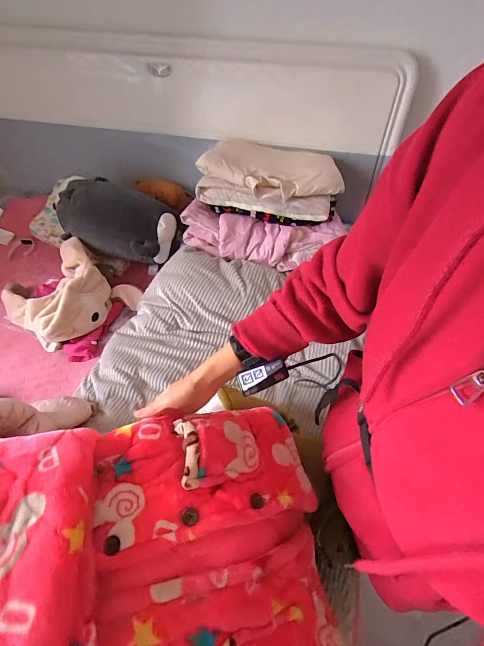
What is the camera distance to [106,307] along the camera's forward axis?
3.427ft

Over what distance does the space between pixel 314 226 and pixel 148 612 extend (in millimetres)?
1003

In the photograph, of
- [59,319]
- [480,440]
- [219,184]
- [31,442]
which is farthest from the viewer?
[219,184]

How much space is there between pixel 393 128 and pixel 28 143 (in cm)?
126.7

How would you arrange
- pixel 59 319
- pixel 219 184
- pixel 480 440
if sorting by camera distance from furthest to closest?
1. pixel 219 184
2. pixel 59 319
3. pixel 480 440

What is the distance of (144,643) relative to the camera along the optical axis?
1.169ft

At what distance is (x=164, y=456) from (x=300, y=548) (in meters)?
0.227

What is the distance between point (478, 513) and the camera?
0.667 ft

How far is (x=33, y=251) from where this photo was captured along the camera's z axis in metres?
1.218

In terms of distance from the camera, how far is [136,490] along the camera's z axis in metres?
0.425

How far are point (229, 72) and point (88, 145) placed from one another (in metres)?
0.592

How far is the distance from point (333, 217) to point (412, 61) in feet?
1.555

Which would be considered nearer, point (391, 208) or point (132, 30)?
point (391, 208)

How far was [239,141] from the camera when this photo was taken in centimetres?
103.5

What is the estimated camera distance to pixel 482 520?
0.658 feet

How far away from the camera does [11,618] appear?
300mm

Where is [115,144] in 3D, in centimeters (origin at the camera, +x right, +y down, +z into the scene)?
(-48.8, -68.8, 130.3)

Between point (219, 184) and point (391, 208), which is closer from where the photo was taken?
point (391, 208)

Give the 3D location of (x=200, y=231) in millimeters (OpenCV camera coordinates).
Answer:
(-134, -296, 1096)

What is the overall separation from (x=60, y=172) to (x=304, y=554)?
155.4cm

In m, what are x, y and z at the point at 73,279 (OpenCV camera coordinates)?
(-0.487, -0.125, 0.976)

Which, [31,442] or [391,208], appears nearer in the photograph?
[391,208]

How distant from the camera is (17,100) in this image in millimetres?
1230
